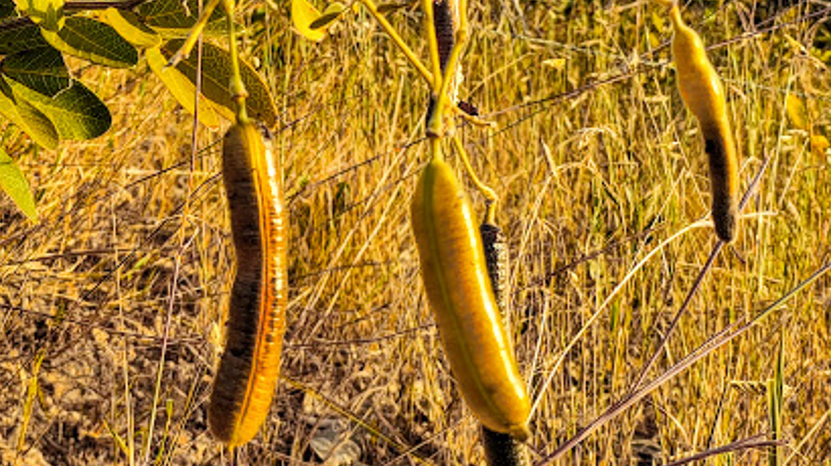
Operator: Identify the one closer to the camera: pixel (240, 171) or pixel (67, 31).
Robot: Pixel (240, 171)
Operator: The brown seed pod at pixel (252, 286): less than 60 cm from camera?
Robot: Yes
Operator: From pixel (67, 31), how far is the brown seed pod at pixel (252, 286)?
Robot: Around 21.2 cm
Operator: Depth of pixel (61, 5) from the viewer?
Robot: Around 57.8 cm
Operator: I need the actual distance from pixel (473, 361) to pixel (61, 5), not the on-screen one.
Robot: Around 24.5 cm
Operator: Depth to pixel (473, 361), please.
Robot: Around 39.5 cm
